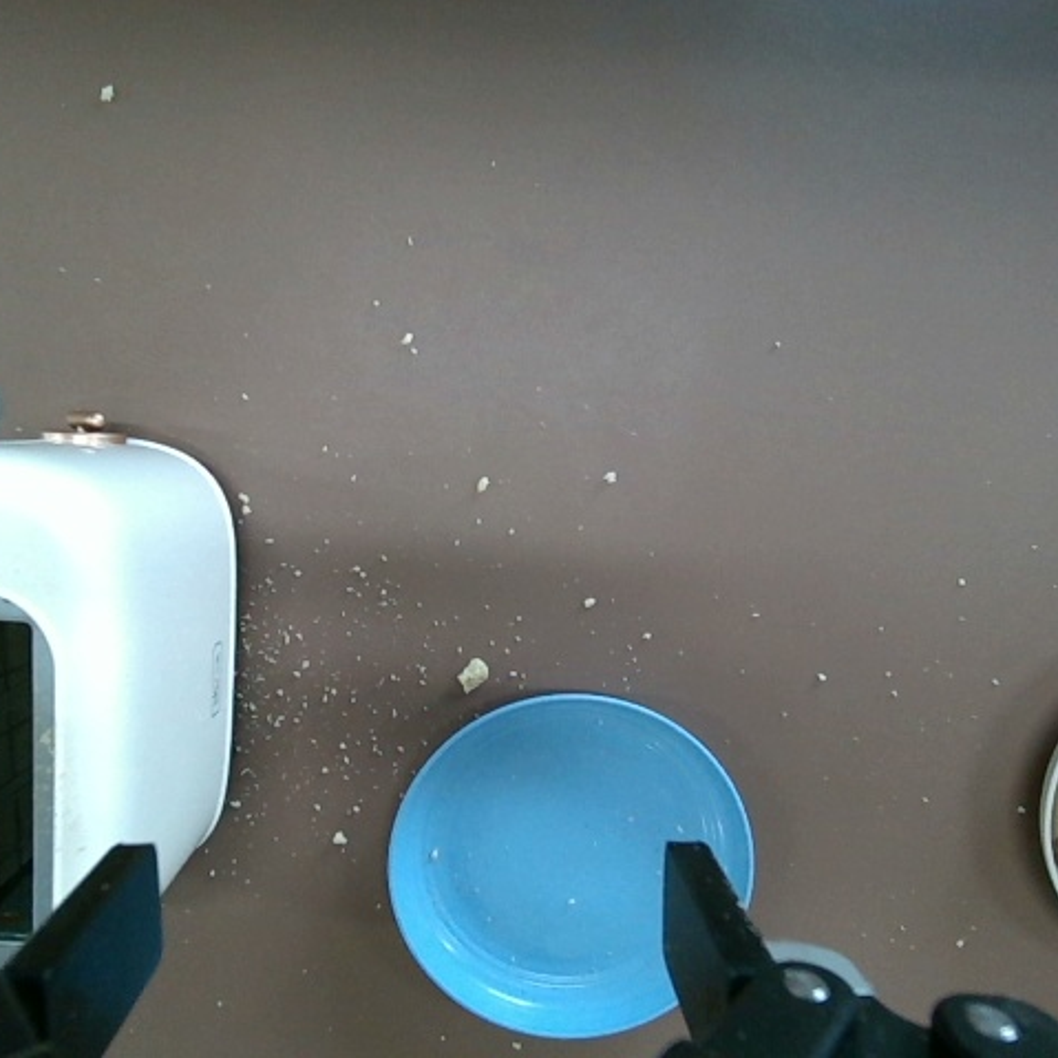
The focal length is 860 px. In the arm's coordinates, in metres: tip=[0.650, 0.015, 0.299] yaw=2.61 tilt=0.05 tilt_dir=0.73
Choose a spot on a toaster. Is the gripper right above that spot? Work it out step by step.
Toaster: pixel (60, 562)
Going straight down, the gripper lands at: (459, 575)
Error right in the picture ≈ -0.137 m
Error up in the picture ≈ 0.038 m
Picture right, in the arm's axes = (cos(yaw), sin(yaw)) = (cos(2.61), sin(2.61)) = (-0.862, 0.507)
Picture up, in the arm's axes = (-sin(yaw), cos(yaw)) = (-0.507, -0.862)
Move = error right × picture right + error up × picture up = -0.137 × (-0.862, 0.507) + 0.038 × (-0.507, -0.862) = (0.099, -0.102) m
Target = tip + move = (0.650, 0.015) + (0.099, -0.102) = (0.749, -0.087) m
Length of the move = √(0.099² + (-0.102)²) = 0.142 m
Lined up (within 0.02 m)? 0.142 ≥ 0.02, so no
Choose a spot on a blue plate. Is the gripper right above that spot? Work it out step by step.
Blue plate: pixel (533, 831)
Going straight down, the gripper lands at: (459, 575)
Error right in the picture ≈ 0.038 m
Error up in the picture ≈ -0.144 m
Picture right, in the arm's axes = (cos(yaw), sin(yaw)) = (cos(2.61), sin(2.61)) = (-0.862, 0.507)
Picture up, in the arm's axes = (-sin(yaw), cos(yaw)) = (-0.507, -0.862)
Move = error right × picture right + error up × picture up = 0.038 × (-0.862, 0.507) + (-0.144) × (-0.507, -0.862) = (0.040, 0.143) m
Target = tip + move = (0.650, 0.015) + (0.040, 0.143) = (0.690, 0.158) m
Length of the move = √(0.040² + 0.143²) = 0.148 m
Lined up (within 0.02 m)? 0.148 ≥ 0.02, so no
